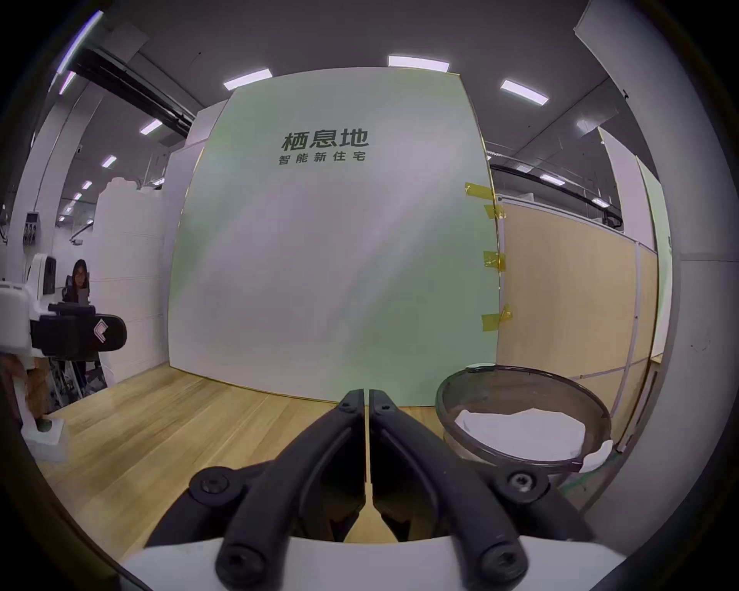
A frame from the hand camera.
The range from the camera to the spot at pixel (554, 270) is 601 millimetres.
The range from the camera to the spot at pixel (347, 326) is 591 millimetres.
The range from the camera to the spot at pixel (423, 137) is 624 millimetres.
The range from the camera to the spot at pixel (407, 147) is 622 millimetres.
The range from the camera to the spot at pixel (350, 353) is 587 millimetres.
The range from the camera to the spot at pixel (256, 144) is 629 millimetres.
